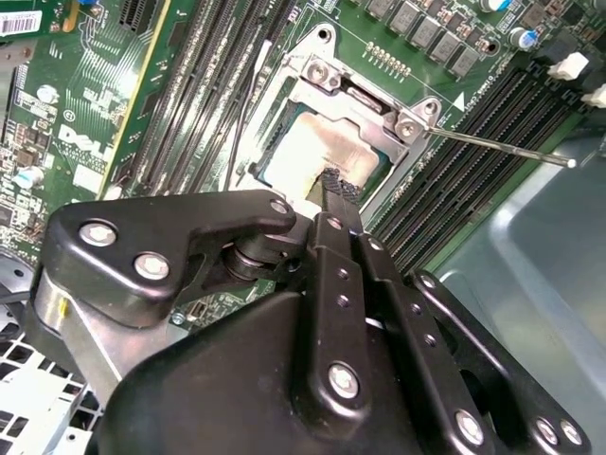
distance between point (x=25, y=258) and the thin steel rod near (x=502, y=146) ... 24.7 cm
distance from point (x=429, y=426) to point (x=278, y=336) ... 3.1 cm
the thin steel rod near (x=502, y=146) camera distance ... 12.3 cm
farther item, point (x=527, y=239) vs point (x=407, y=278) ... Point (x=527, y=239)
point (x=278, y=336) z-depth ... 7.4 cm
